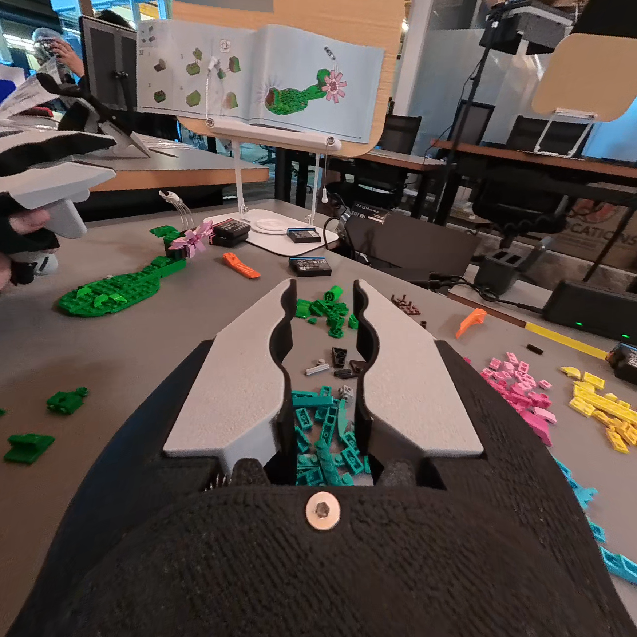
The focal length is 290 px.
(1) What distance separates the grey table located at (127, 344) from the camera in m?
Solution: approximately 0.267 meters
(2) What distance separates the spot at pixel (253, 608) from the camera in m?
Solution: approximately 0.042 meters
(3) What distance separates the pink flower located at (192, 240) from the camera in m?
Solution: approximately 0.365 meters
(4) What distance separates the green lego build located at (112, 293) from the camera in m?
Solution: approximately 0.310 meters
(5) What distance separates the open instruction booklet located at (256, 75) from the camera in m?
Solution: approximately 0.426 meters
